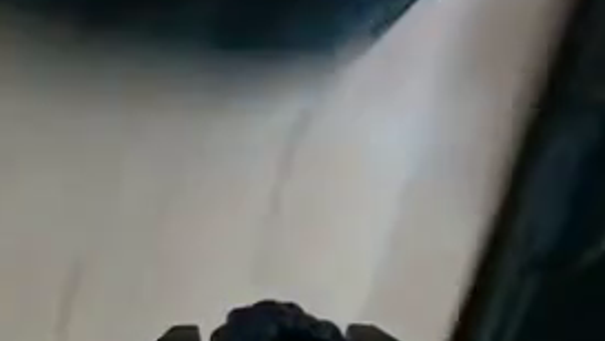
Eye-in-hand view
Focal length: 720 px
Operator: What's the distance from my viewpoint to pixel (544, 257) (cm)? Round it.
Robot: 29
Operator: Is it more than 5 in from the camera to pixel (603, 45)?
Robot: yep
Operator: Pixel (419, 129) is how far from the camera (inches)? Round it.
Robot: 10
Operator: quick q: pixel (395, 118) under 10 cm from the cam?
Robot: nope
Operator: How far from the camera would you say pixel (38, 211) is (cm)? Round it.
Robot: 17
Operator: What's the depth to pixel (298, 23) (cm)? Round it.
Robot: 21
